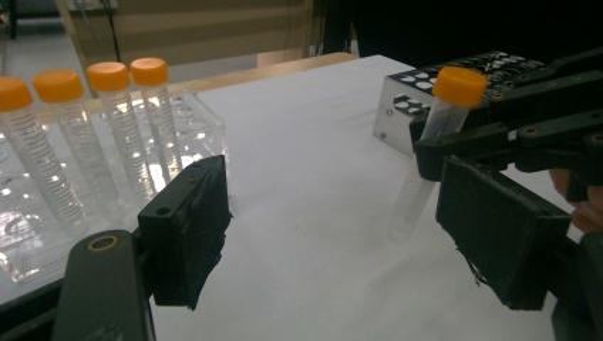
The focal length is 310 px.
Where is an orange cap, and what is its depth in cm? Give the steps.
Location: (461, 83)
Edges: (437, 78), (482, 93)
Apparent span = √((482 - 437)² + (93 - 78)²) = 47 px
Real span ≈ 2.0 cm
Depth = focal length × real span / apparent span = 310 × 2.0 / 47 = 13.2 cm
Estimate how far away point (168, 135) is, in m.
0.21
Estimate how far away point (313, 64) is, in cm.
62.9
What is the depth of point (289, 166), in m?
0.32
